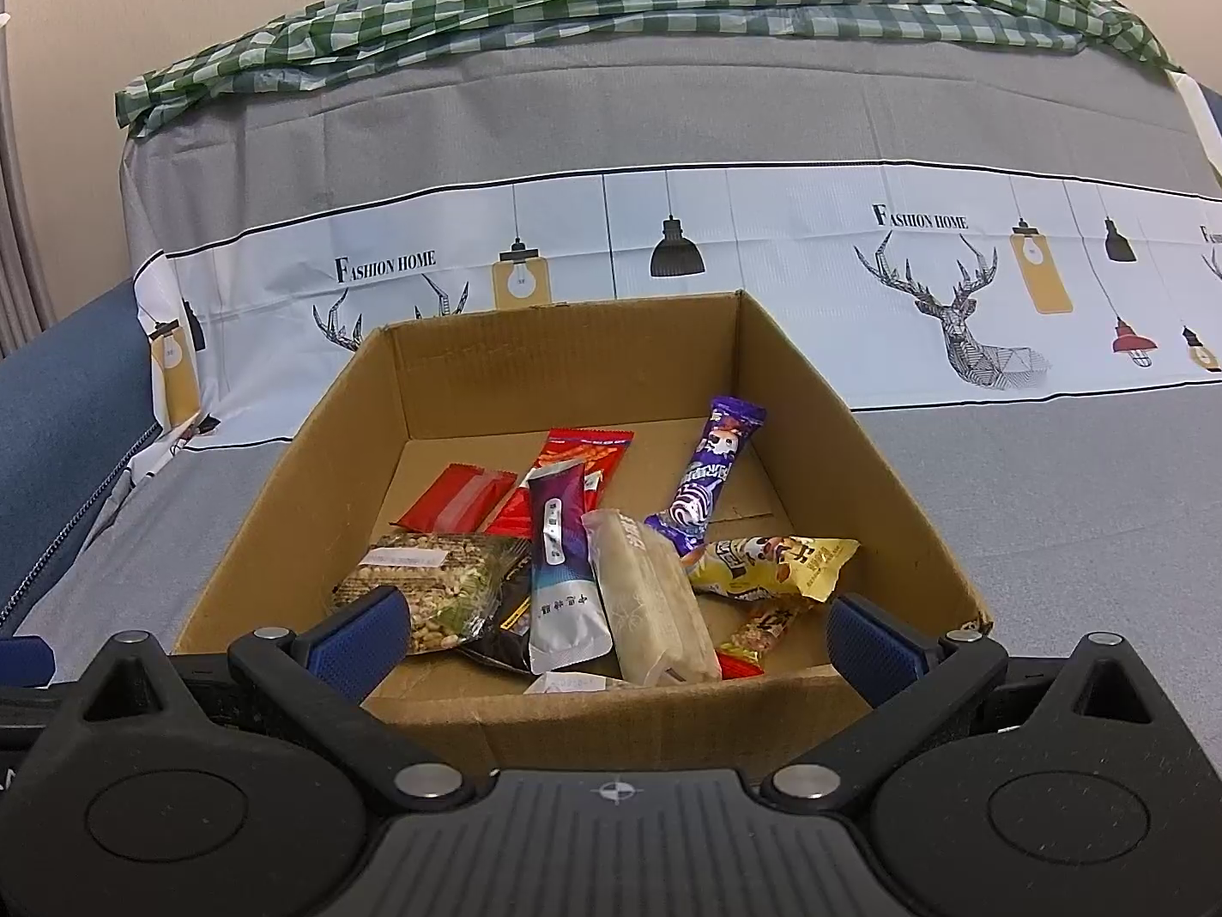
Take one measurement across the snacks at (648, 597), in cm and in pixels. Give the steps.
Actual size ≈ 4.2 cm
Edge pixels: (605, 609), (691, 587)
Size in pixels = √((691 - 605)² + (609 - 587)²) = 89 px
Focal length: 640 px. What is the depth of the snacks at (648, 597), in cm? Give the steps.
Depth = focal length × actual size / size in pixels = 640 × 4.2 / 89 = 30.2 cm
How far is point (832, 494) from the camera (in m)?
0.30
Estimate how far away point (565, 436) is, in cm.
47.2
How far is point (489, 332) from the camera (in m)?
0.46
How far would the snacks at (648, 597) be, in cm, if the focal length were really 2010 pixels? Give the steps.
Depth = focal length × actual size / size in pixels = 2010 × 4.2 / 89 = 94.9 cm
